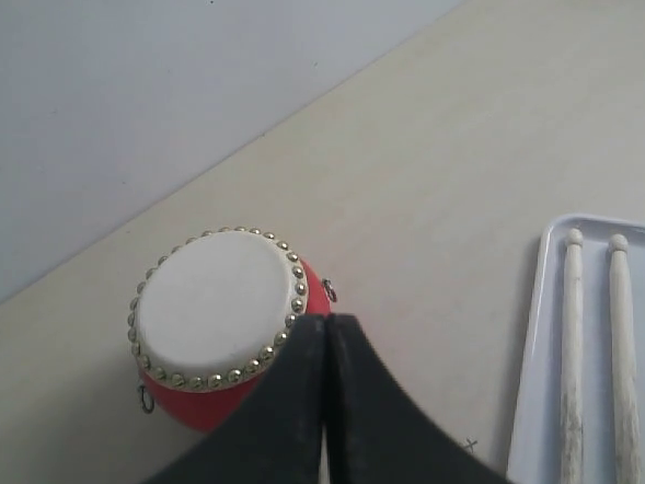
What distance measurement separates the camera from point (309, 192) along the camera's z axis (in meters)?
0.560

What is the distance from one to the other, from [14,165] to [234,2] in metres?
0.250

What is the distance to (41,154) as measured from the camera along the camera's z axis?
0.483 metres

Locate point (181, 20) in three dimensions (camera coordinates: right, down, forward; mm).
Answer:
(-130, -204, 489)

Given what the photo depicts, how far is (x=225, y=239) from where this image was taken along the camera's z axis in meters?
0.398

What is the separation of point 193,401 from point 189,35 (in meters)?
0.336

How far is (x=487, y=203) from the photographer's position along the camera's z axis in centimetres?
50.6

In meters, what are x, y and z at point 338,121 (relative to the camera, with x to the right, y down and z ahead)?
(0.019, -0.141, 0.621)

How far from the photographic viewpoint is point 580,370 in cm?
39.6

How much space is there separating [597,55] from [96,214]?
1.882ft

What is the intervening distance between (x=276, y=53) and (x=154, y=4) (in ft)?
0.489

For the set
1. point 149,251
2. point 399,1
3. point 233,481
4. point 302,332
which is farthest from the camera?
point 399,1

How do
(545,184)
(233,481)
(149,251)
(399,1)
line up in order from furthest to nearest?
1. (399,1)
2. (149,251)
3. (545,184)
4. (233,481)

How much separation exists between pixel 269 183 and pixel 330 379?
492 mm

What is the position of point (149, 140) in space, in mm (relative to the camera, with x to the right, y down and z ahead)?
(-175, -103, 544)

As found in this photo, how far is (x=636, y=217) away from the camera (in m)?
0.465

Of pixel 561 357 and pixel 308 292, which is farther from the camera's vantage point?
pixel 561 357

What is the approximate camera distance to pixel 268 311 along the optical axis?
352mm

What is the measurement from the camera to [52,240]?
0.543m

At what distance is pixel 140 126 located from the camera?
52.9cm

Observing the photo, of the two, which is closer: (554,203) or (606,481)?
(606,481)

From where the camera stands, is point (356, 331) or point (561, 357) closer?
point (356, 331)

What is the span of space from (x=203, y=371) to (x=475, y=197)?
1.004 ft
